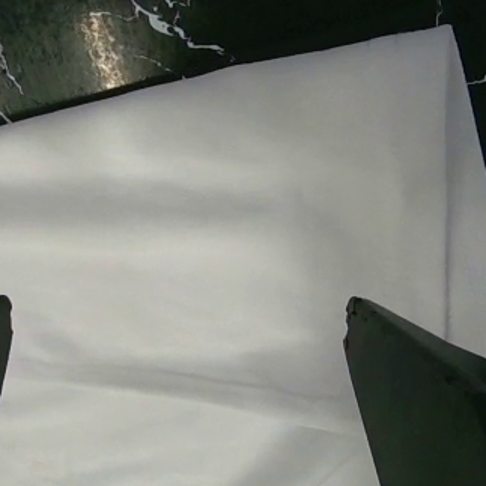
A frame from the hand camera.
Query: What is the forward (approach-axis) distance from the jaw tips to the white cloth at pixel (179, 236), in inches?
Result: 1.9
